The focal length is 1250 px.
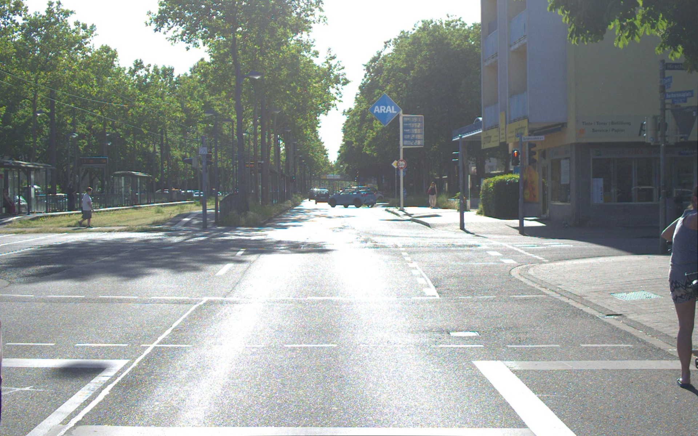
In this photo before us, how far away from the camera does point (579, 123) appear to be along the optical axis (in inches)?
1798

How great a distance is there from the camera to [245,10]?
52.4m

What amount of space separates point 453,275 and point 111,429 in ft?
45.6

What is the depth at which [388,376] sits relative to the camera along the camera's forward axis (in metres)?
10.2

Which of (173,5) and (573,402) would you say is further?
(173,5)

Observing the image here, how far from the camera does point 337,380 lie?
995 centimetres

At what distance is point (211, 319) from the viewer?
14.4m

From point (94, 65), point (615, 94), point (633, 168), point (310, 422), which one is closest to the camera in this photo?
point (310, 422)

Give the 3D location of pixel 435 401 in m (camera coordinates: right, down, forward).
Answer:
(0.64, 1.36, 9.03)

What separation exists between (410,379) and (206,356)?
214cm

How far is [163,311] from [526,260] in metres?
12.1

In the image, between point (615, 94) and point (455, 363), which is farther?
point (615, 94)

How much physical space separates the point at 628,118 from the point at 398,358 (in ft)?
115

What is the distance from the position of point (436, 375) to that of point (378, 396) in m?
1.14

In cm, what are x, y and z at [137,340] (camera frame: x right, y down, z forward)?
(-208, 125, 1236)

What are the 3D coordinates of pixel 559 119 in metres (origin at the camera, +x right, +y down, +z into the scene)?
(7.78, -3.41, 45.59)

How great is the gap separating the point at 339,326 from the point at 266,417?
17.8ft

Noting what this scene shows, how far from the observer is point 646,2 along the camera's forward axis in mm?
16991

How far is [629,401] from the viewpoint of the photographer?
357 inches

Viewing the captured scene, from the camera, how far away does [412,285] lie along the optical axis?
62.8 feet

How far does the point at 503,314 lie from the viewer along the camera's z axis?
49.1ft

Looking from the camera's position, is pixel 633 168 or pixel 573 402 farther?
pixel 633 168

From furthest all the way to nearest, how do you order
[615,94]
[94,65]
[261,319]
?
[94,65] → [615,94] → [261,319]
